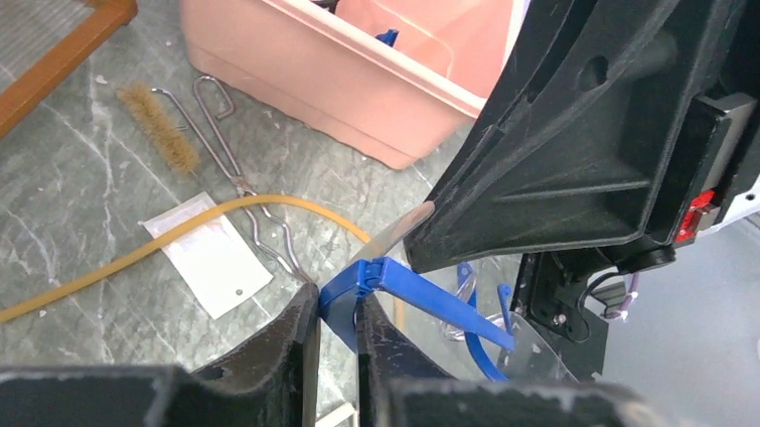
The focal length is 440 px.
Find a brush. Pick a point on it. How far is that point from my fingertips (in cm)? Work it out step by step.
Where the fingertips would meet: pixel (341, 295), depth: about 14.9 cm
Brush: pixel (136, 96), depth: about 38.2 cm
Ahead = object depth - fingertip depth = 38.2 - 14.9 = 23.3 cm
Right of the fingertips: about -19.1 cm
Down from the fingertips: about -14.9 cm
Total distance = sqrt(ahead^2 + right^2 + down^2) = sqrt(23.3^2 + (-19.1)^2 + (-14.9)^2) = 33.6 cm
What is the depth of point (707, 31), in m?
0.104
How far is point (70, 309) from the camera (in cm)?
31.0
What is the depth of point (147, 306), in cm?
33.0
